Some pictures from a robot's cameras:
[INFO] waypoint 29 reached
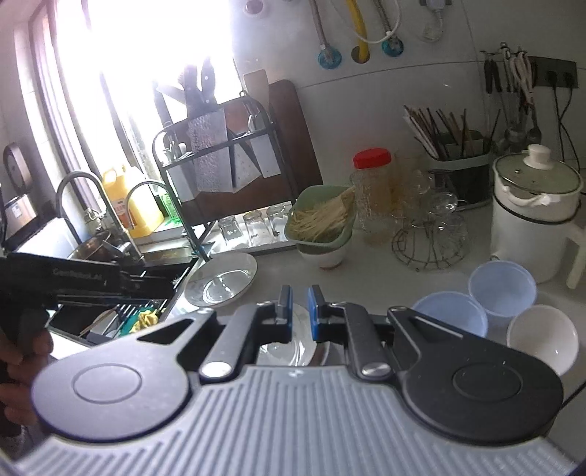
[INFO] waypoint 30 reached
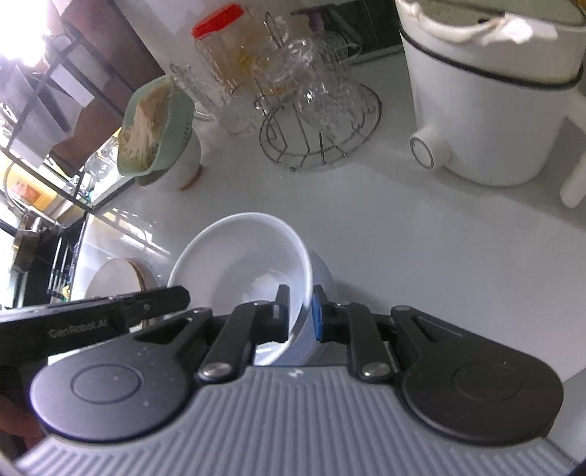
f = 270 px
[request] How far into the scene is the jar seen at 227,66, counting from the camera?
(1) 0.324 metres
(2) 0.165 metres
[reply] 1
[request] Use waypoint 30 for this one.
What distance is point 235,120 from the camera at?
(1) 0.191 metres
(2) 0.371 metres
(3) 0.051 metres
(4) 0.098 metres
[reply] 2
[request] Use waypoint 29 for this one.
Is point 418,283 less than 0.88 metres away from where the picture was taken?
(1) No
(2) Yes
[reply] 2
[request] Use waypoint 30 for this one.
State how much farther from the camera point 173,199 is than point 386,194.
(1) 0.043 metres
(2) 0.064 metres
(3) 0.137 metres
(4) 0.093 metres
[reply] 3
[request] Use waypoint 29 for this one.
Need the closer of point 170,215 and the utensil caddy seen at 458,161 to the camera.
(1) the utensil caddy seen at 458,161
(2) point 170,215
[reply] 1
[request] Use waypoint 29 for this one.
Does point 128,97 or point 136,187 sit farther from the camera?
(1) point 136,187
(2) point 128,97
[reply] 2
